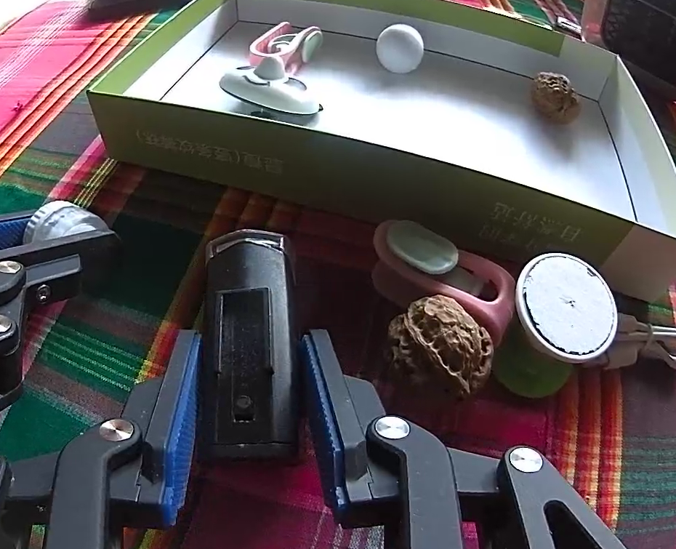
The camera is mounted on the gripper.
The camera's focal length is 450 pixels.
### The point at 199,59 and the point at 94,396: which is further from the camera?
The point at 199,59 is further.

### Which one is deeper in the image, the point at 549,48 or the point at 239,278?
That would be the point at 549,48.

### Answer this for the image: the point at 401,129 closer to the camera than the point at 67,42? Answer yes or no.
yes

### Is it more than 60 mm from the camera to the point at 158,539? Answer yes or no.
yes

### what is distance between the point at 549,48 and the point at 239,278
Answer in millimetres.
It's about 220 mm.

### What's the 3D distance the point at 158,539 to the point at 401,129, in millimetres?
Best guess: 182 mm.

